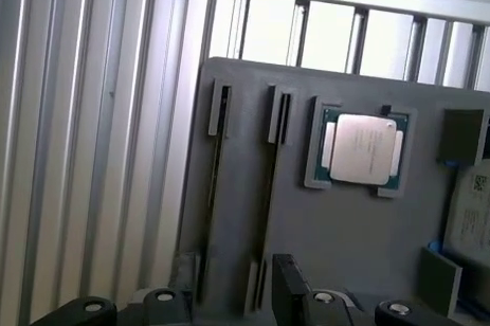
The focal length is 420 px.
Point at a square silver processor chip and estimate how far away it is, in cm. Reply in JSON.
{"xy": [364, 138], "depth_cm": 25.7}
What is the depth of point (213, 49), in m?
0.273
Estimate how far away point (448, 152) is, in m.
0.260
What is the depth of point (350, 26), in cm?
27.3
